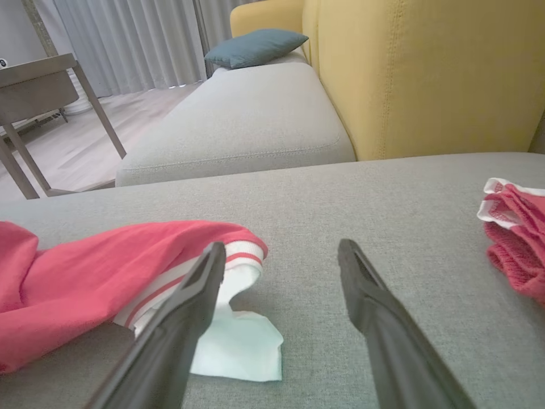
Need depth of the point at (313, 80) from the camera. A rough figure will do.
It's roughly 1.08 m from the lens.
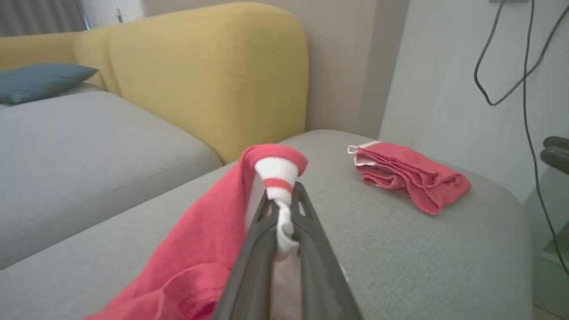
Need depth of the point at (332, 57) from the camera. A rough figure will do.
It's roughly 0.65 m from the lens.
